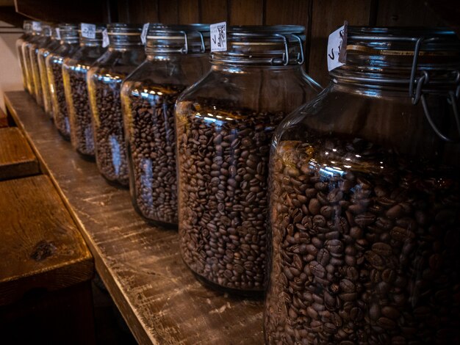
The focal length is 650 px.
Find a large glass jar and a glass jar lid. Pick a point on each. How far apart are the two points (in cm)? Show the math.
Large glass jar: pixel (235, 151), depth ≈ 65.6 cm
Glass jar lid: pixel (262, 45), depth ≈ 65.1 cm
Gap in the image plane ≈ 11.0 cm
Depth gap = 65.6 - 65.1 = 0.5 cm
Distance = √(gap in the image plane² + depth gap²) = √(11.0² + 0.5²) = 11.0 cm
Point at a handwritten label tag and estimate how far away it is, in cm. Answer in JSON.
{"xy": [337, 48], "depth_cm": 55.5}
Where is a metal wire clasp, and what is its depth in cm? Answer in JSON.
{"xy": [286, 52], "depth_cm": 64.6}
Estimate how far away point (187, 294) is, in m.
0.731
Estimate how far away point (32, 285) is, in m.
0.829
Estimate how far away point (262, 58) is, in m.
0.659
